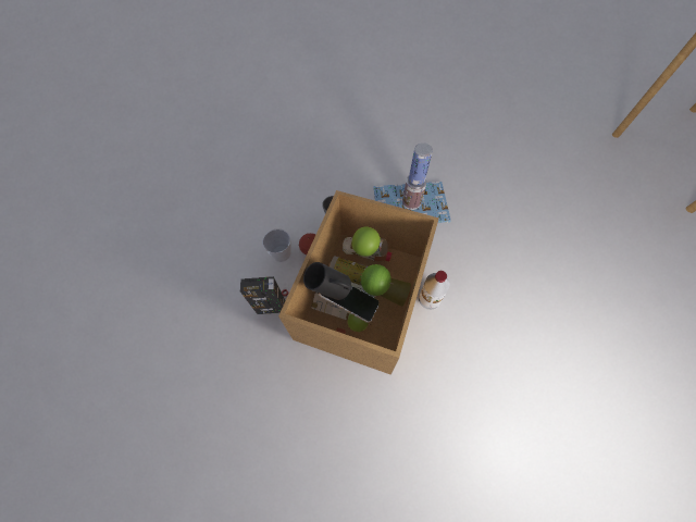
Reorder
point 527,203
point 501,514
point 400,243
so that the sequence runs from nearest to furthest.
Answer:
point 501,514
point 400,243
point 527,203

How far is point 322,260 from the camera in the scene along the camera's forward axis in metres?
1.061

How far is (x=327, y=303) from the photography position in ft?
3.366

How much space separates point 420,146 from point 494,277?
472 millimetres

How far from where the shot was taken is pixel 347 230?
117.3 centimetres

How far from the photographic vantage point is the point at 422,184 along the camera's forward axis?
1138 mm

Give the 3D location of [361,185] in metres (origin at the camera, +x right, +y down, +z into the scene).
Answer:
(0.050, -0.278, 1.307)

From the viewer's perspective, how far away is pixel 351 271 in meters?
1.076

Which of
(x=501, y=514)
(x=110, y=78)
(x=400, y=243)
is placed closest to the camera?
(x=501, y=514)

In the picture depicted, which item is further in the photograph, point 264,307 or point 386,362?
point 264,307

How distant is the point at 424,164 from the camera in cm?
105.1

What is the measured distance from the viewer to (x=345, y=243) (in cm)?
109.0

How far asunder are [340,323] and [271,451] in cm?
38.2

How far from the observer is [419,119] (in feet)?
4.784

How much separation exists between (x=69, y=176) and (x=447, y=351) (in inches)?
59.39

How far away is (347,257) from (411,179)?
1.051 feet

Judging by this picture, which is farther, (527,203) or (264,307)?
(527,203)

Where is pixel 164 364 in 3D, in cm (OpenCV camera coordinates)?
(-52.8, 29.9, 102.4)

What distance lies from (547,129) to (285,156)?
104.3cm

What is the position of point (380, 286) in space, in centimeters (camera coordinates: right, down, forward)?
(8.3, 6.6, 92.1)

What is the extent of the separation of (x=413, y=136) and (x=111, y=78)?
139.4cm

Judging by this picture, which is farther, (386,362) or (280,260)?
(280,260)

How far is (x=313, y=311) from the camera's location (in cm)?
108.5
